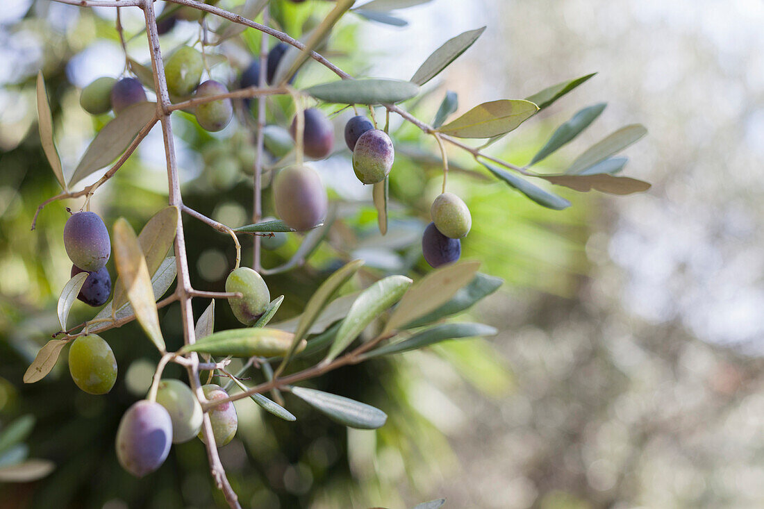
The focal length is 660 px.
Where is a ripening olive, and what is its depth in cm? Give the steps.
Pixel: (144, 437)
Edge pixels: (136, 476), (152, 401)
Size in the image = sqrt((152 - 136)^2 + (476 - 401)^2) = 77 px
Real size ≈ 2.1 cm
Depth = focal length * real size / size in the image = 660 * 2.1 / 77 = 18.0 cm
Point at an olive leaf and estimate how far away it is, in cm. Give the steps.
Pixel: (433, 337)
Edge pixels: (360, 357), (494, 328)
Size in the image = sqrt((494 - 360)^2 + (357 - 328)^2) = 137 px
Real size ≈ 4.7 cm
Depth = focal length * real size / size in the image = 660 * 4.7 / 137 = 22.6 cm
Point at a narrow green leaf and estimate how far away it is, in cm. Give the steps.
Pixel: (137, 280)
Edge pixels: (117, 219), (160, 351)
Size in the image = sqrt((160 - 117)^2 + (351 - 219)^2) = 139 px
Real size ≈ 3.9 cm
Depth = focal length * real size / size in the image = 660 * 3.9 / 139 = 18.5 cm
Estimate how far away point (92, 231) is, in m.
0.239
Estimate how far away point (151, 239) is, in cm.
22.2
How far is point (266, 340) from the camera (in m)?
0.196
